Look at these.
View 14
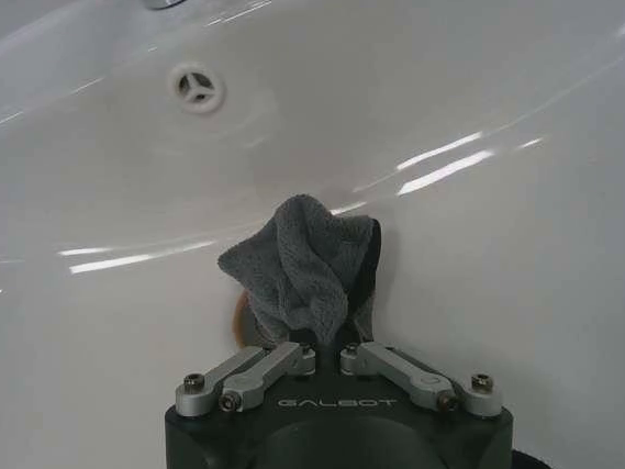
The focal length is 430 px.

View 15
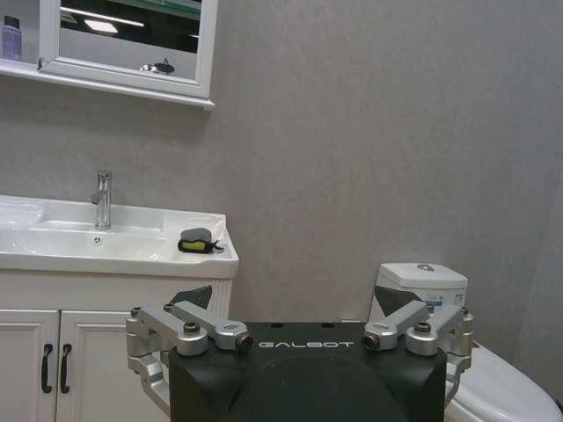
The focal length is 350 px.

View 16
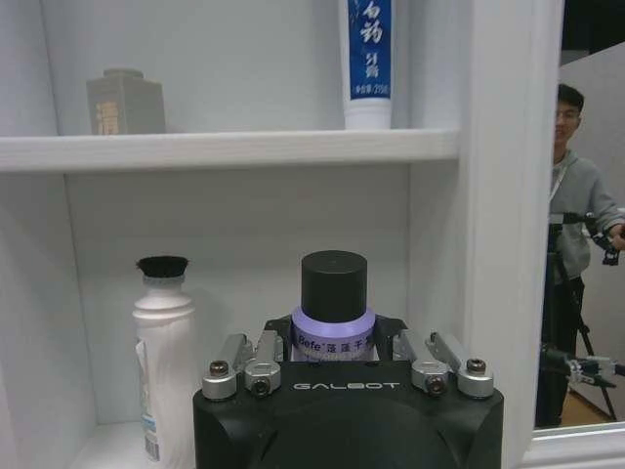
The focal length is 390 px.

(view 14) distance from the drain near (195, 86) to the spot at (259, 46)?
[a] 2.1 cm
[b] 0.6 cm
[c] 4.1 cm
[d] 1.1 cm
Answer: c
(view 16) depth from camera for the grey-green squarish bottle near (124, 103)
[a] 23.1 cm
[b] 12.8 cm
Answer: a
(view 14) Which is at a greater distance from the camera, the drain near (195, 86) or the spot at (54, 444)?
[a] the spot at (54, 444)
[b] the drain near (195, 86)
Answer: a
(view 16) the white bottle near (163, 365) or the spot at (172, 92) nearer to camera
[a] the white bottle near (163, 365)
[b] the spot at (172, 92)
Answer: a
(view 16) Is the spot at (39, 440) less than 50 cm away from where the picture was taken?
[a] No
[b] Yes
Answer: b
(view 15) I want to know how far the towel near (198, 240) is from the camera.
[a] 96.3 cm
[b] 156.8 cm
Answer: a
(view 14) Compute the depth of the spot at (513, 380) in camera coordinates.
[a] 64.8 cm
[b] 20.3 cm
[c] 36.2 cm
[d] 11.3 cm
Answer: b
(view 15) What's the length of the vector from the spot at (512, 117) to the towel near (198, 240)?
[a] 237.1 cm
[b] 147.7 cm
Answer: b
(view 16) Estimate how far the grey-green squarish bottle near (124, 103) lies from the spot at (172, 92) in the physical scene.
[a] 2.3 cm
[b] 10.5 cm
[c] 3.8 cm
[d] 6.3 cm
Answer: d
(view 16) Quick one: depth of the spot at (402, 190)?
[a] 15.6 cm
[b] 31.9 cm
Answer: b
